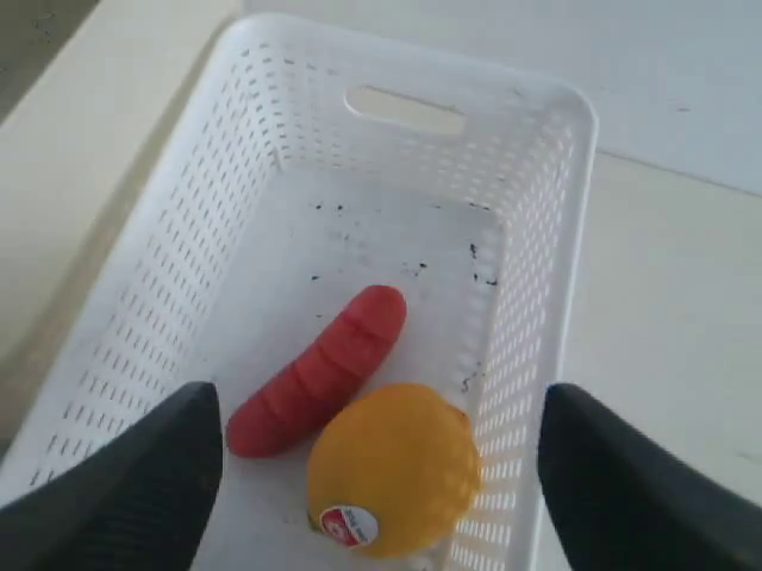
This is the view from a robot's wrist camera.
**From the red sausage at <316, 386>, is the gripper toward the right or left edge of the image?**
right

**In this gripper-camera shot, is the yellow lemon at <393, 466> positioned more than 2 inches from the fingertips, measured point to point? True or false?**
true

